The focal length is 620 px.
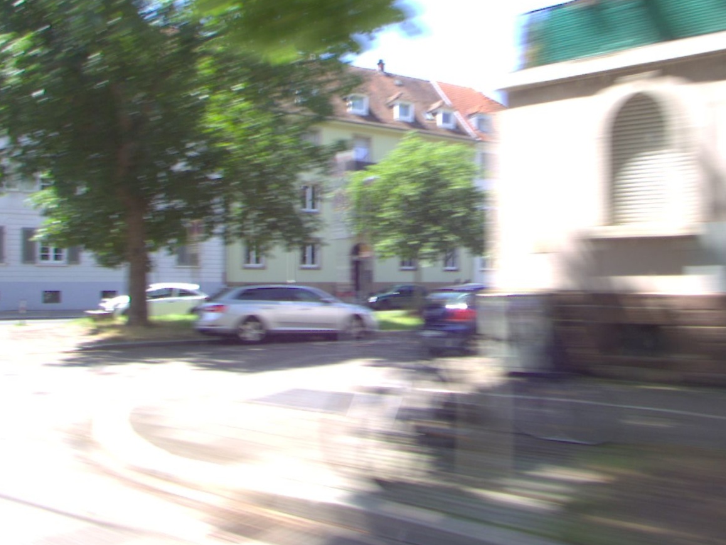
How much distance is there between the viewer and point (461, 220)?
2244 cm

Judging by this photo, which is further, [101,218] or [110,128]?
[101,218]

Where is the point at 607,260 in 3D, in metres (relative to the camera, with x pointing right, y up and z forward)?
(3.26, 0.15, 7.99)

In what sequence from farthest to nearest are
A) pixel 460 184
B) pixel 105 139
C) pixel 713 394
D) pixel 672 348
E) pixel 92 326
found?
1. pixel 460 184
2. pixel 92 326
3. pixel 105 139
4. pixel 672 348
5. pixel 713 394

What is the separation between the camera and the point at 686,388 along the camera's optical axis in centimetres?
732

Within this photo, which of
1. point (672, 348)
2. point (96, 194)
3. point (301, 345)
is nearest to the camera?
point (672, 348)

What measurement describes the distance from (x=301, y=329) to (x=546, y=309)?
8.69m

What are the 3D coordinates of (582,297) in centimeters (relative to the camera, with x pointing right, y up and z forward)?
(296, -33, 808)

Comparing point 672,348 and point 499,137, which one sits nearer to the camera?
point 672,348

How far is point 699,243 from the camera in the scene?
7.31m

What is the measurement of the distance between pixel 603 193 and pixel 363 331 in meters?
9.45

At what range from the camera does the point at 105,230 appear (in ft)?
56.3

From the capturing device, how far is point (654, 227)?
7.59m

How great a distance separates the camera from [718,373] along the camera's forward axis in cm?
712

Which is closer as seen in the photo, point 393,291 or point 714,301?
point 714,301

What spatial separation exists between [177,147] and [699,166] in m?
13.0

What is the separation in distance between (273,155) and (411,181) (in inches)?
225

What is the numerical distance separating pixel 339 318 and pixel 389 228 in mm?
7833

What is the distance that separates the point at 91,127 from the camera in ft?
53.5

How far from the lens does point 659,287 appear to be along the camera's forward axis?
25.0 ft

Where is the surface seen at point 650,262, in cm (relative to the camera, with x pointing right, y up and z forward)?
(369, 13, 767)

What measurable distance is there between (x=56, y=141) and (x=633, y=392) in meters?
14.5

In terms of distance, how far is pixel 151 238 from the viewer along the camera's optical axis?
63.0 feet
